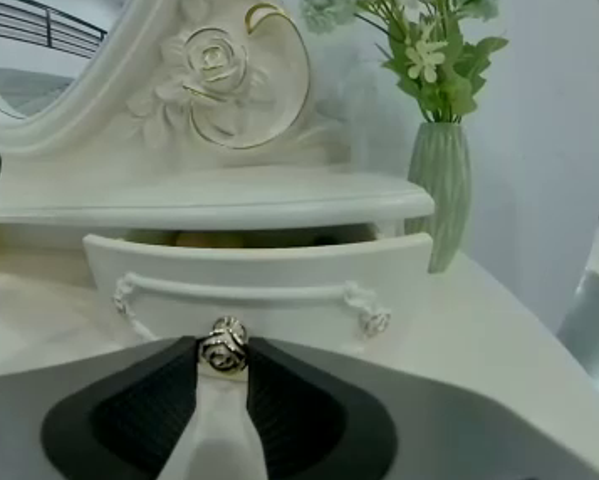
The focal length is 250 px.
sensor-to-surface at (62,156) distance = 20.7 cm
the surface at (322,84) distance from lens = 20.1 cm
the surface at (213,168) observed depth = 22.3 cm
the surface at (173,96) depth estimate = 19.0 cm
distance camera to the surface at (94,76) = 16.2 cm
3D distance between the surface at (213,168) and the surface at (276,44) = 12.6 cm
